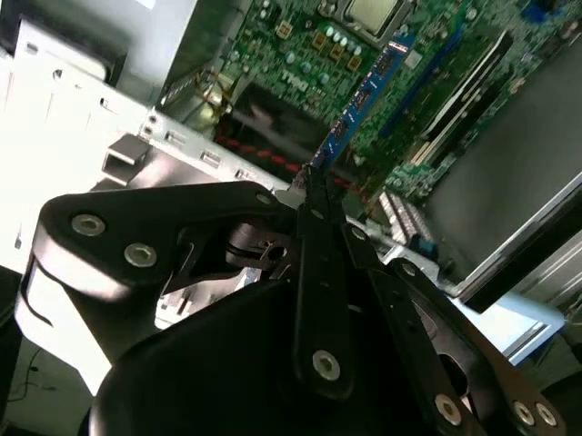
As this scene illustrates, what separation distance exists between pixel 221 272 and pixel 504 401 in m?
0.080

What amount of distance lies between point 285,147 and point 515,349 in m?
0.483

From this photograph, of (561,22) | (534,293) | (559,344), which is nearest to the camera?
(561,22)

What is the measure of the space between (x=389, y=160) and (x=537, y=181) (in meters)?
0.108

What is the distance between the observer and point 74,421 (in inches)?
73.56

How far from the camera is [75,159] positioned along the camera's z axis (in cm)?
39.2

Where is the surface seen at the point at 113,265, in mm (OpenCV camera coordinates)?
(-34, 10, 69)

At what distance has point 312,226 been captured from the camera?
0.369ft

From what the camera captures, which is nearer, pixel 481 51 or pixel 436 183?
pixel 481 51

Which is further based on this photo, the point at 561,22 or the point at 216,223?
the point at 561,22

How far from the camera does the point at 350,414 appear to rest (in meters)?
0.067

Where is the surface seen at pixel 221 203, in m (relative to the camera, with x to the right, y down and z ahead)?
(-0.019, -0.003, 0.102)

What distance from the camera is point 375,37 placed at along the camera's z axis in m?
0.307

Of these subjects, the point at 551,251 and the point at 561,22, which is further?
the point at 561,22

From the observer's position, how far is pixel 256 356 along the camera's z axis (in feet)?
0.230

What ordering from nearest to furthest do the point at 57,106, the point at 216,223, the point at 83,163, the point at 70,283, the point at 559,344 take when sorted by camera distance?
the point at 70,283 → the point at 216,223 → the point at 57,106 → the point at 83,163 → the point at 559,344

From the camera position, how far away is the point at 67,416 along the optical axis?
1.851 m

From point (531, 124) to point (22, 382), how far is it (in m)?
2.266

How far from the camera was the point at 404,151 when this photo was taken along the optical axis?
29.0 cm

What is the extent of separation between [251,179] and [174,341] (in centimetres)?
15.2

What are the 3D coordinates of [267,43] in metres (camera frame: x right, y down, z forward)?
(-0.020, -0.152, 0.317)

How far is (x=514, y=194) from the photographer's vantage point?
26.1cm
